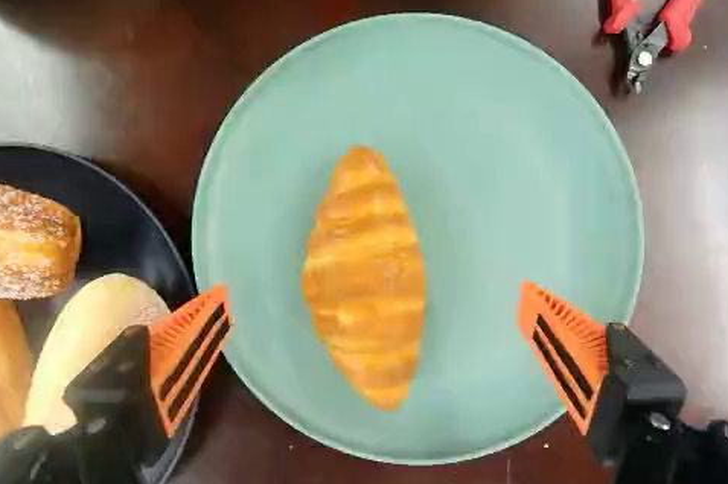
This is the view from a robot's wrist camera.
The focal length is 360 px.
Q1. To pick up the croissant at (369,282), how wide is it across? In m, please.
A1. approx. 0.065 metres

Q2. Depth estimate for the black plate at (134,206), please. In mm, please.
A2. approx. 225 millimetres

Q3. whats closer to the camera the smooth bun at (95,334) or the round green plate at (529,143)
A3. the smooth bun

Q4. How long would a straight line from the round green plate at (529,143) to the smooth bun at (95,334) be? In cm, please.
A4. approx. 25.6 centimetres

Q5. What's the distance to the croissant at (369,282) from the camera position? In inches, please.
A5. approx. 7.1 inches

